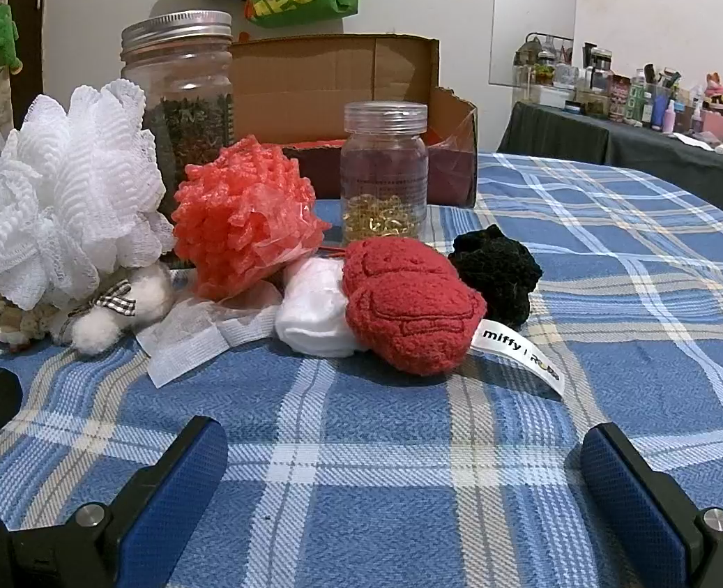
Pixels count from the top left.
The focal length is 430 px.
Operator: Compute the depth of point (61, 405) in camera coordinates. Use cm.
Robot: 11.7 cm, roughly.
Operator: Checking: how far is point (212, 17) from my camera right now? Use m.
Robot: I'd estimate 0.157 m.
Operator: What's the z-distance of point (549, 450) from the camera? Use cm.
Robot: Maybe 10.3 cm.
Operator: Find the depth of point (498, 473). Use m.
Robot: Approximately 0.098 m.
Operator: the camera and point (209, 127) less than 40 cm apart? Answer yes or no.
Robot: yes
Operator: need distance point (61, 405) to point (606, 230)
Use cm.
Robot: 32.0 cm
